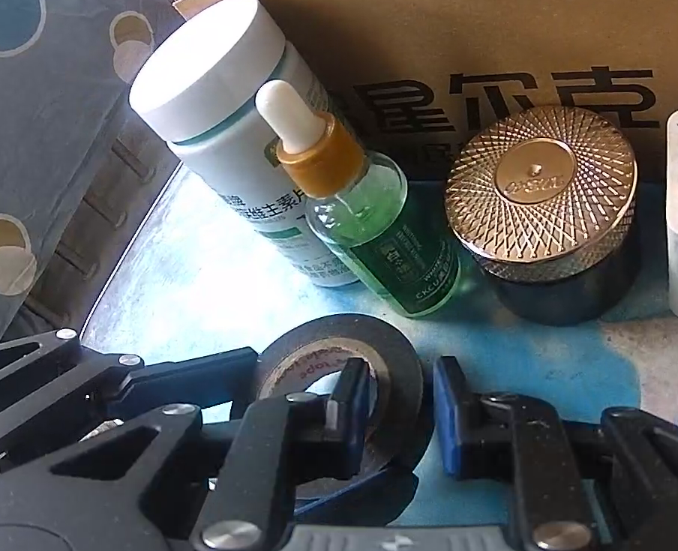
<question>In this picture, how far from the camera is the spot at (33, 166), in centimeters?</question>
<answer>Around 113.8cm</answer>
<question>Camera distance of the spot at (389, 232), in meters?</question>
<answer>Around 0.166m</answer>
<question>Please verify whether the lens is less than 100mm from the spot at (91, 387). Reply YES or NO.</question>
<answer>NO</answer>
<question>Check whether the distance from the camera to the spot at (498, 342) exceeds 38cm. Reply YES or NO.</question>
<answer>NO</answer>
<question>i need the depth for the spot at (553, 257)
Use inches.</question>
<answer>Around 5.5in</answer>
